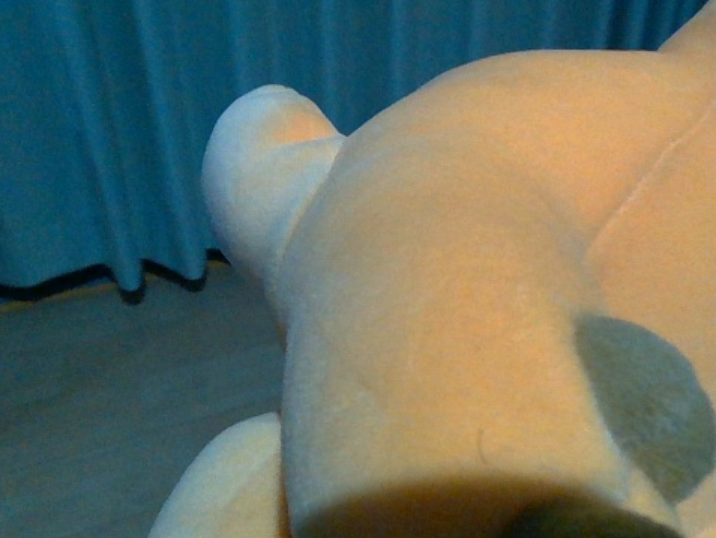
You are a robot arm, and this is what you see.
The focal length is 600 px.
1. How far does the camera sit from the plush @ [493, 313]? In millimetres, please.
66 mm
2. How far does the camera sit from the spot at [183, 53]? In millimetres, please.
936 mm
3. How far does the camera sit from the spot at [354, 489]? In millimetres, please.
62 mm
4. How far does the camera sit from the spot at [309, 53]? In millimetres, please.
980 mm
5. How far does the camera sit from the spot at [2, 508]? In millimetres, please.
741 mm
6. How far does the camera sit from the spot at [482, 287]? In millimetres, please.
68 mm
